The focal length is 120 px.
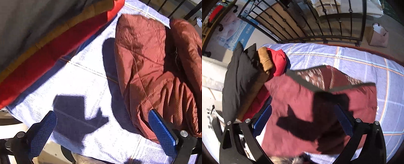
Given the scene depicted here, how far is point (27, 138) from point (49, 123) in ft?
0.10

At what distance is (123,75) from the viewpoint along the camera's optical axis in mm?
260

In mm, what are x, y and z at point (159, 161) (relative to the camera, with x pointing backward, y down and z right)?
(-305, 300, 211)

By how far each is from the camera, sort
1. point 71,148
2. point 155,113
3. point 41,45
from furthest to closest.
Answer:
point 71,148 → point 41,45 → point 155,113

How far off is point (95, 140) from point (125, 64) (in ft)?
0.76

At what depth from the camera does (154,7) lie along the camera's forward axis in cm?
102.7

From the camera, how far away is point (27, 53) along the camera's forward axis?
186mm

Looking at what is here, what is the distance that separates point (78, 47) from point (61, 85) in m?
0.13

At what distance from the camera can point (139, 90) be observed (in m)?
0.24

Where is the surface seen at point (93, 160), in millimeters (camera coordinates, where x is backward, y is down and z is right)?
(-289, 242, -23)

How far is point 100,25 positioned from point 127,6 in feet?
0.68

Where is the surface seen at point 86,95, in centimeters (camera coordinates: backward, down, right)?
(-33.5, 4.0, -4.2)

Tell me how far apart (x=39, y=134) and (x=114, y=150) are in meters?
0.30

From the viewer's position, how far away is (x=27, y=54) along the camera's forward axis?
0.19 metres

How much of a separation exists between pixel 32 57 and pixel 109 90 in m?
0.23

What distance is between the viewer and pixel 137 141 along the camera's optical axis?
321 mm

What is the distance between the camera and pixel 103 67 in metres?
0.35

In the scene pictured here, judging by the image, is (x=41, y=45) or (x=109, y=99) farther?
(x=109, y=99)

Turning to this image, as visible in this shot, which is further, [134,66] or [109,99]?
[109,99]

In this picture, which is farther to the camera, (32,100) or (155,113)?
(32,100)

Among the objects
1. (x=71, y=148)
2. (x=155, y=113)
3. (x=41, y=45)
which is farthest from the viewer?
(x=71, y=148)

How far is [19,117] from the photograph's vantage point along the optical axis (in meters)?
0.30

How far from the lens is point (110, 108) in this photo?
334mm
